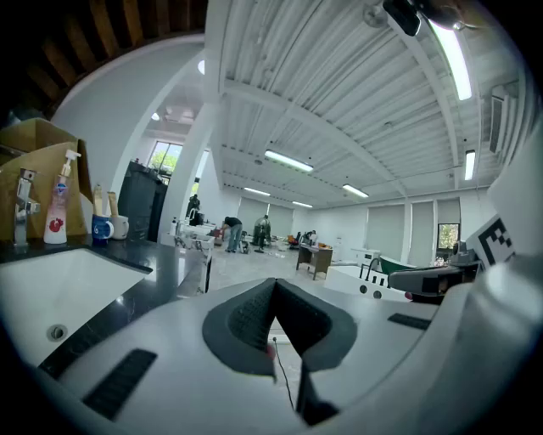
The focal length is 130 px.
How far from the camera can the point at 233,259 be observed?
3.289 metres

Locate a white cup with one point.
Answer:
(121, 227)

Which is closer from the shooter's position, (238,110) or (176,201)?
(176,201)

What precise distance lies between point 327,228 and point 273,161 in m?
3.578

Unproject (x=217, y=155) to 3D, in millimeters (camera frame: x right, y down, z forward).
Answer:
(-1500, -1601, 3087)

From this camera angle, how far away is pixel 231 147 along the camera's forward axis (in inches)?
119.61

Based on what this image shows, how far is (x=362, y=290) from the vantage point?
1.253 metres

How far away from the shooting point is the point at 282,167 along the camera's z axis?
365.3cm

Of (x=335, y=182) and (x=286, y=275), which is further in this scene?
(x=335, y=182)

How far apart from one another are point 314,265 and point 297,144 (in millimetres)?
2837

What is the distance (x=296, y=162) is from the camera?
8.775ft

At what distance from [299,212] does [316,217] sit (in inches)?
35.86

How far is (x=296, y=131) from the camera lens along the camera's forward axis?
2166mm

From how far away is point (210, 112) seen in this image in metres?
1.443

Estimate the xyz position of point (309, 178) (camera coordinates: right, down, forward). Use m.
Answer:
(1.153, -1.166, 3.980)

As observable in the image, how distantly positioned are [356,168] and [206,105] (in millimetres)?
3519

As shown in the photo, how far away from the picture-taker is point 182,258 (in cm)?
40.1

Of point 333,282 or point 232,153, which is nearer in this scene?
point 333,282
